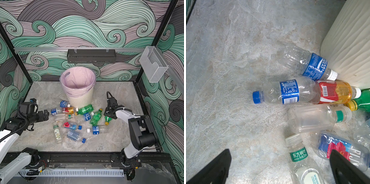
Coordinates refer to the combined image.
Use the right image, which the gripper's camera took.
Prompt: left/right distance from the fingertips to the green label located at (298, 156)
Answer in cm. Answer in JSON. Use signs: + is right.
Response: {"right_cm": 4.4}

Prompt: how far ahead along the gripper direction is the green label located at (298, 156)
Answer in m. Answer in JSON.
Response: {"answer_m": 0.087}

